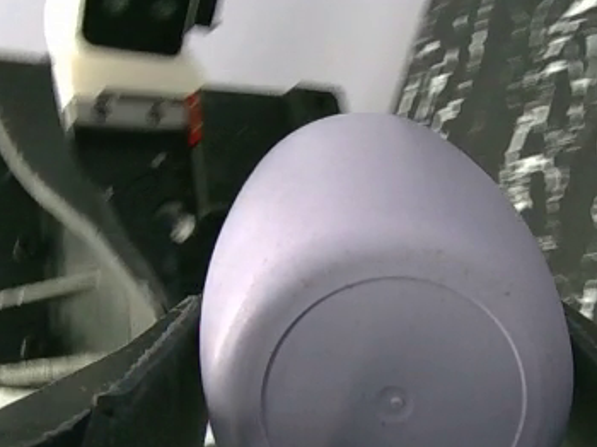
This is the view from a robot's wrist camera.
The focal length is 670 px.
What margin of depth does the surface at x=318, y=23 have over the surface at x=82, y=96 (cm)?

49

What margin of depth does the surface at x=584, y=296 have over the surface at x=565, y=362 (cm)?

34

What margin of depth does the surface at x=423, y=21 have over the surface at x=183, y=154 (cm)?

43

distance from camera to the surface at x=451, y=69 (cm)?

63

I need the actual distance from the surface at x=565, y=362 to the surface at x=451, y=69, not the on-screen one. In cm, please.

57

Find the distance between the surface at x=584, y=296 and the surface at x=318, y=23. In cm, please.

44

